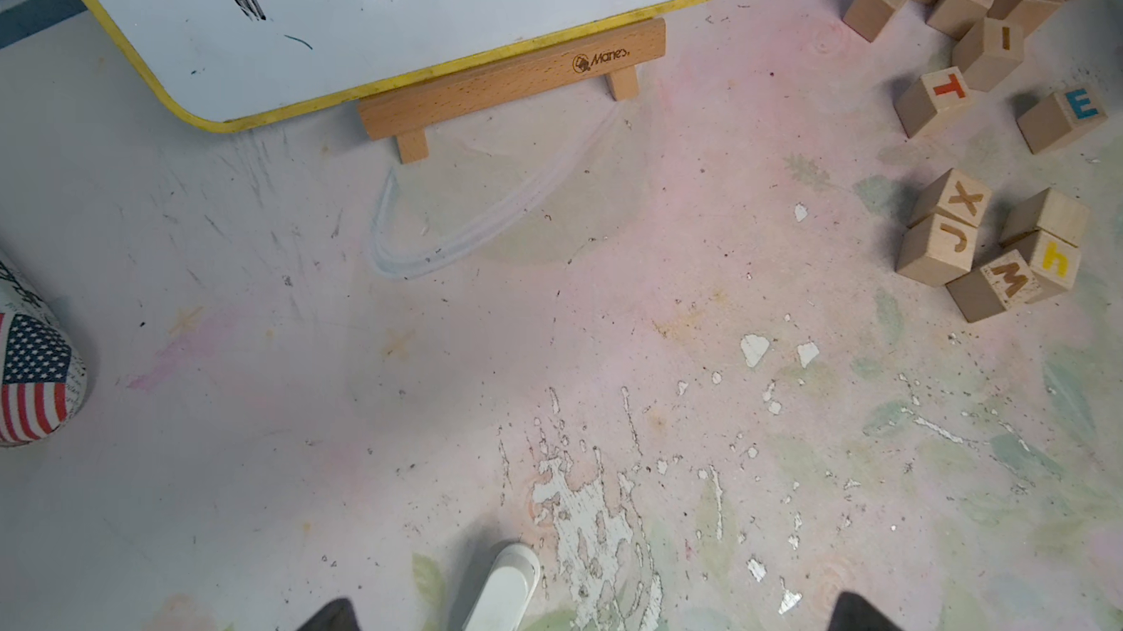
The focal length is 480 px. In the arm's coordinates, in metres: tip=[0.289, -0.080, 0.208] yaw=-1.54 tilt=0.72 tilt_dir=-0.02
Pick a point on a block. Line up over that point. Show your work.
Block: pixel (990, 52)
Going straight down, the gripper lands at: (580, 508)
Gap right in the image: about 0.282 m
Gap up in the image: about 0.278 m
Image right, in the arm's axes = (cos(yaw), sin(yaw)) = (cos(-1.54), sin(-1.54)) = (0.031, -1.000)
Image up, in the arm's axes = (-sin(yaw), cos(yaw)) = (1.000, 0.031)
Move = gap right * image right + gap up * image up = 0.282 * (0.031, -1.000) + 0.278 * (1.000, 0.031) = (0.287, -0.273) m
Target = tip + move = (0.289, -0.080) + (0.287, -0.273) = (0.576, -0.353) m
Distance to move = sqrt(0.287^2 + (-0.273)^2) = 0.396 m
Lined up before moving (within 0.02 m)? 0.396 >= 0.02, so no
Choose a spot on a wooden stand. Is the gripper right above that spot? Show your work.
Wooden stand: pixel (402, 111)
Going straight down, the gripper lands at: (580, 508)
Gap right in the image: about -0.105 m
Gap up in the image: about 0.210 m
Image right, in the arm's axes = (cos(yaw), sin(yaw)) = (cos(-1.54), sin(-1.54)) = (0.031, -1.000)
Image up, in the arm's axes = (-sin(yaw), cos(yaw)) = (1.000, 0.031)
Move = gap right * image right + gap up * image up = -0.105 * (0.031, -1.000) + 0.210 * (1.000, 0.031) = (0.207, 0.112) m
Target = tip + move = (0.289, -0.080) + (0.207, 0.112) = (0.496, 0.032) m
Distance to move = sqrt(0.207^2 + 0.112^2) = 0.235 m
Lined up (within 0.02 m)? 0.235 >= 0.02, so no
